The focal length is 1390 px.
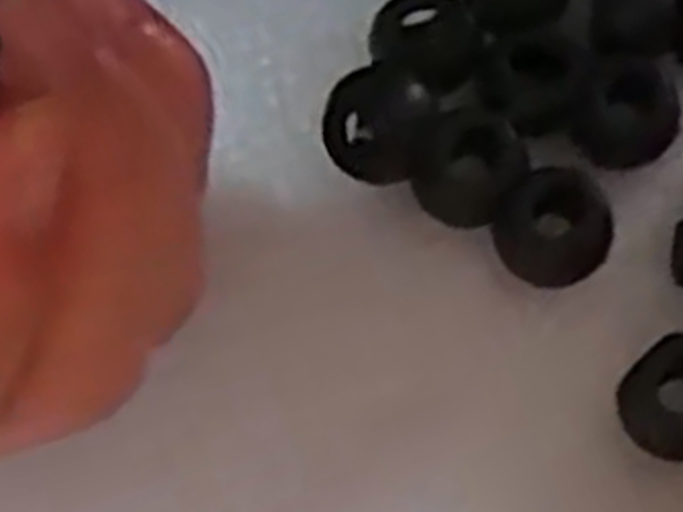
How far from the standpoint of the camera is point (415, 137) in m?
0.214

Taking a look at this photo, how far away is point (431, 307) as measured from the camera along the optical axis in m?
0.214

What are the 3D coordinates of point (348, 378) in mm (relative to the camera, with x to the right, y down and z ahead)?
(1, 18, 209)

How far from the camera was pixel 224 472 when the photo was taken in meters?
0.206

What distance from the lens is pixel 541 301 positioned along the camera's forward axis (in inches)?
8.45

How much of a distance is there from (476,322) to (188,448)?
45 mm

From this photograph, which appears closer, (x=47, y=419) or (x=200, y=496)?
(x=47, y=419)

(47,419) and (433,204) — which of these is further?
(433,204)

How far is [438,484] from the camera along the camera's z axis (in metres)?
0.204

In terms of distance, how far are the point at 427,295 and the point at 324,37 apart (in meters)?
0.055

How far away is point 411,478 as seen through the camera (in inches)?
8.04

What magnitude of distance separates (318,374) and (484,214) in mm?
34

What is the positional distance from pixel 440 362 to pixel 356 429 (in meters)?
0.016

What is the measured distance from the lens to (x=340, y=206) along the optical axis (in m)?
0.219

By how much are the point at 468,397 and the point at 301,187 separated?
1.63 inches

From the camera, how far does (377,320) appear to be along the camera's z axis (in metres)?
0.212

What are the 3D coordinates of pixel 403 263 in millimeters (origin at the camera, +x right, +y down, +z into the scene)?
(10, 1, 216)

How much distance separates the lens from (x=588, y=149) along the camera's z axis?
0.220 m

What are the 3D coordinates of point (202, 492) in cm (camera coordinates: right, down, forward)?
(-1.9, 3.3, 20.5)
